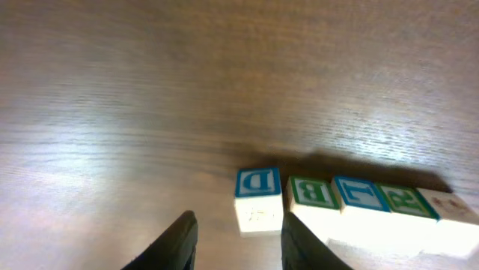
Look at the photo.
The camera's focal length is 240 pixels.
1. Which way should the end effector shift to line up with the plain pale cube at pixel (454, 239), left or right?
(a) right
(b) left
a
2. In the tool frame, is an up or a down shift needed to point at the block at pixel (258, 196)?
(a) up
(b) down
b
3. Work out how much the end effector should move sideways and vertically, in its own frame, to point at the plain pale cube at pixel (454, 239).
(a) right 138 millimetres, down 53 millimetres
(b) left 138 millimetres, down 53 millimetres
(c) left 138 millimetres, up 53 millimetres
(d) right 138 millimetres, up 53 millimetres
a
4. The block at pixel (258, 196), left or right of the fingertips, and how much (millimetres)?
Right 13 millimetres.
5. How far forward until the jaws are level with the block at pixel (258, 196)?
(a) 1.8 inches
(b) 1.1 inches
a
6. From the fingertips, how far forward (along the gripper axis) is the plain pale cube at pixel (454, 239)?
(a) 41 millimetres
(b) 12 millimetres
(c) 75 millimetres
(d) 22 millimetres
a
